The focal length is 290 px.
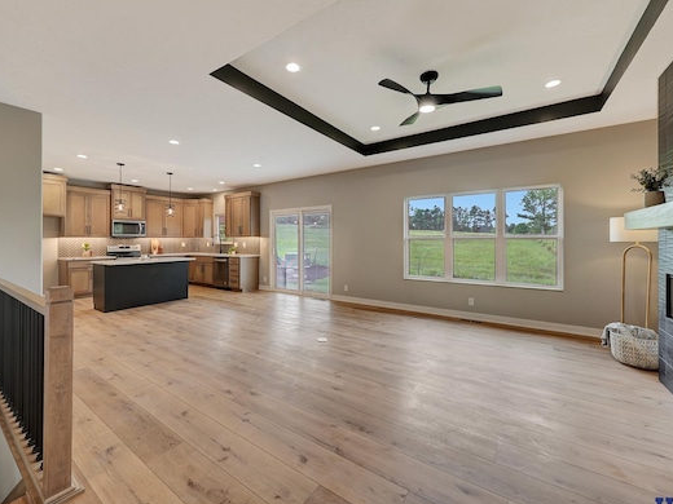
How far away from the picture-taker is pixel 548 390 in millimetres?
2669

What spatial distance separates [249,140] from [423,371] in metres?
3.76

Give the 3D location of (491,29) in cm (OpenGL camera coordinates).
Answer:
(121, 177, -233)

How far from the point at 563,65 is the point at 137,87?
4065 millimetres

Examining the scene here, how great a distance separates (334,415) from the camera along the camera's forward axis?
2221 mm

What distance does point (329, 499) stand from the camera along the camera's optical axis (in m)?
1.51

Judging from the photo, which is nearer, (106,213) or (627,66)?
(627,66)

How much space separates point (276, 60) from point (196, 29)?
0.81m

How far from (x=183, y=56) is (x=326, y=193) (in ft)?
14.6

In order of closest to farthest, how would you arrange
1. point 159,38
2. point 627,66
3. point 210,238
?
point 159,38
point 627,66
point 210,238

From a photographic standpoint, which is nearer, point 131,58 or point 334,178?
point 131,58

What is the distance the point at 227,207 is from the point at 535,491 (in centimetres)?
807

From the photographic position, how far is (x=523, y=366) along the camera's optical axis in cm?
316

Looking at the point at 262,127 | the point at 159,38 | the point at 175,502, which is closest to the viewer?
the point at 175,502

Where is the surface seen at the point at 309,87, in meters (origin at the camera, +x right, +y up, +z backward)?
(-0.30, 1.81, -3.15)

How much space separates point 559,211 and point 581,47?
2.37 meters

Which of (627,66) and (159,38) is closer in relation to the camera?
(159,38)

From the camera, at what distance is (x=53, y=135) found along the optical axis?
3.79 meters

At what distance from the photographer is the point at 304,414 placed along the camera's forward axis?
2.23 m

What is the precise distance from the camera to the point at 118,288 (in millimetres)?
5193

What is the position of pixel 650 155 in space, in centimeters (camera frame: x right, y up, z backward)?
(389, 121, -380)

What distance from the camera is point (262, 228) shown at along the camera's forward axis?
7.80 m

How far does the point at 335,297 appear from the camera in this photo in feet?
21.4
